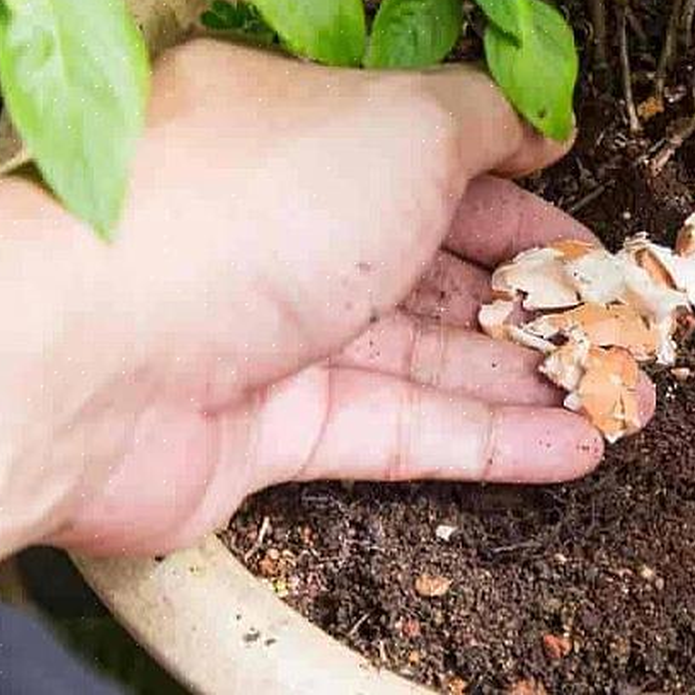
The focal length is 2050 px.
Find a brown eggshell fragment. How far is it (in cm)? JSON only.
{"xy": [602, 327], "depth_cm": 41.6}
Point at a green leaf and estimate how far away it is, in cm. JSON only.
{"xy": [75, 87], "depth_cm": 30.7}
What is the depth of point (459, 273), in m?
0.426
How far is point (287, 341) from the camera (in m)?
0.376
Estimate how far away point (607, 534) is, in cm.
40.3
